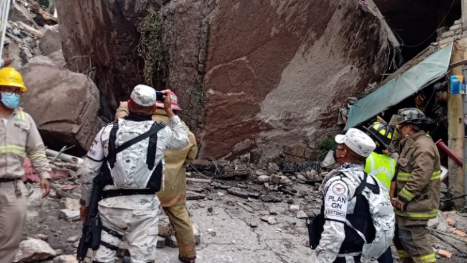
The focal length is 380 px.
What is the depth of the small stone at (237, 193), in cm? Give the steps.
Edge pixels: (226, 190), (249, 196)
Actual size ≈ 33.5 cm
Size in the image = √((249 − 226)² + (196 − 190)²) = 24 px
Distance = focal length × actual size ÷ size in the image = 380 × 33.5 ÷ 24 = 530.4 cm
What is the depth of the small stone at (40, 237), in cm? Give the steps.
Edge pixels: (34, 235), (48, 240)
Actual size ≈ 13.7 cm
Size in the image = √((48 − 34)² + (240 − 235)²) = 15 px
Distance = focal length × actual size ÷ size in the image = 380 × 13.7 ÷ 15 = 347.1 cm
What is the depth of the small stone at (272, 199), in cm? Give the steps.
Edge pixels: (260, 198), (281, 199)
Actual size ≈ 30.9 cm
Size in the image = √((281 − 260)² + (199 − 198)²) = 21 px
Distance = focal length × actual size ÷ size in the image = 380 × 30.9 ÷ 21 = 559.1 cm
